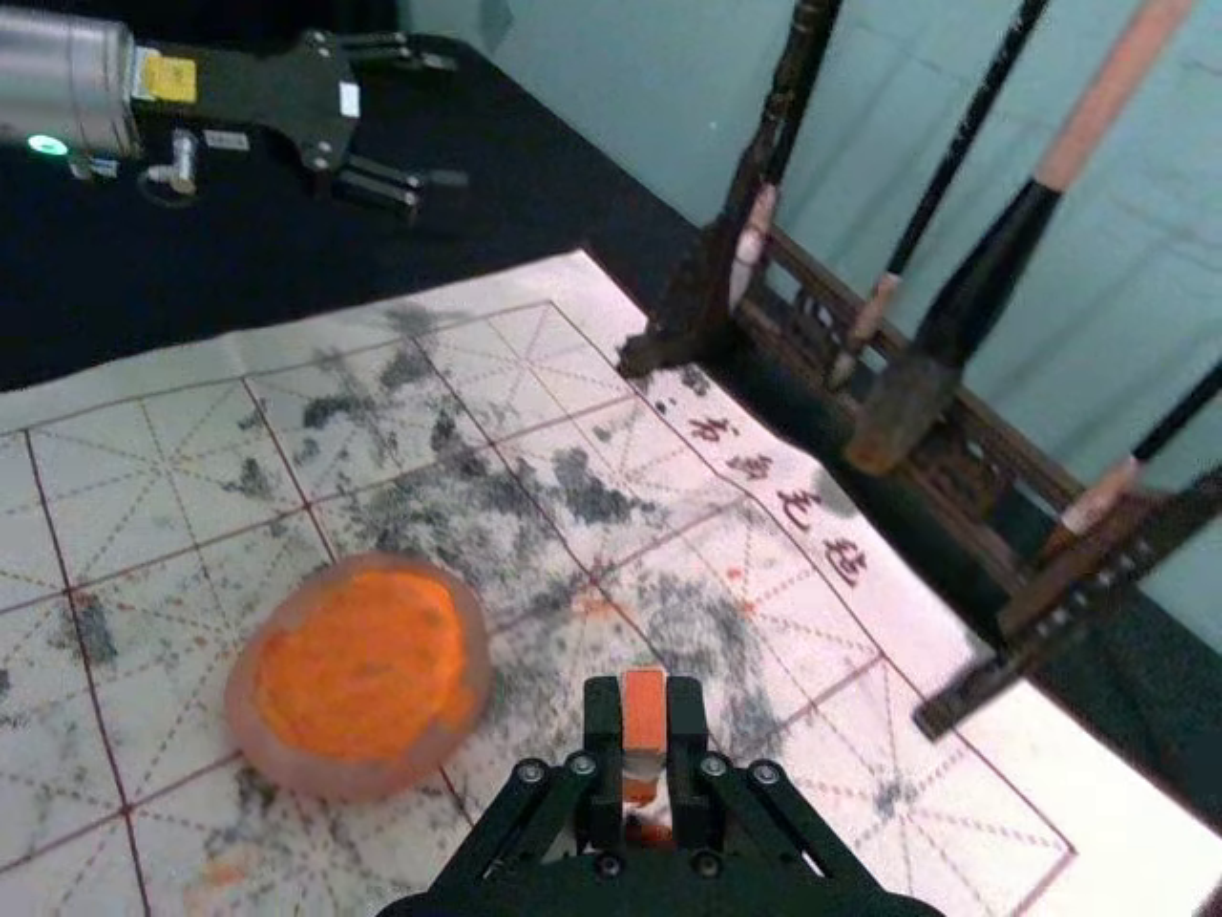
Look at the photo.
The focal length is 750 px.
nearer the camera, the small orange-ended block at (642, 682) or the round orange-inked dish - The small orange-ended block
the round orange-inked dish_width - 9.9 cm
